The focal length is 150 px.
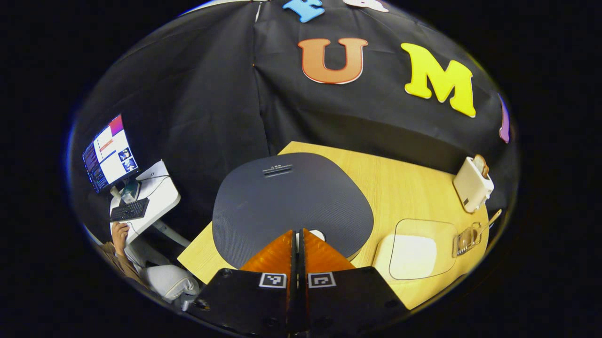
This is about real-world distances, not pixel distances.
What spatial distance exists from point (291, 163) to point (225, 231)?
0.550 ft

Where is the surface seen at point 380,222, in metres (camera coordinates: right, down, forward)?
(0.208, 0.152, 0.323)

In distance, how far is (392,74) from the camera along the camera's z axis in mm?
344

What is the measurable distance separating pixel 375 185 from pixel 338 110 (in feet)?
1.19

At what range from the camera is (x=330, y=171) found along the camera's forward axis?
240mm

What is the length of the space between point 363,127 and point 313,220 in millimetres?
514

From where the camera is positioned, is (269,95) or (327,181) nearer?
(327,181)

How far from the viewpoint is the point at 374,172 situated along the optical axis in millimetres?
493

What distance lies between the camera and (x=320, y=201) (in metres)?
0.19

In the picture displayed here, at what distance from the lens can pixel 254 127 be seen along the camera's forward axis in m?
0.78

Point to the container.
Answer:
(413,255)

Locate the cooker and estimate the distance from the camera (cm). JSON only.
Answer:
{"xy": [291, 201], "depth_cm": 19.2}

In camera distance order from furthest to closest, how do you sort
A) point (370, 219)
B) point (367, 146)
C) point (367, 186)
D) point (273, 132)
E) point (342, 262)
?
point (273, 132) → point (367, 146) → point (367, 186) → point (370, 219) → point (342, 262)

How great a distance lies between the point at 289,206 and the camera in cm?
18.6

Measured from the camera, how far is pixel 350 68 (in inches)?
16.46

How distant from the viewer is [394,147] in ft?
1.70

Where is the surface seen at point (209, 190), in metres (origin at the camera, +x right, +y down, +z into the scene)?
(-0.592, 0.149, 0.838)

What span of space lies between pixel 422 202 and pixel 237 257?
0.51 m

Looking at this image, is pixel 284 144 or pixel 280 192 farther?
pixel 284 144
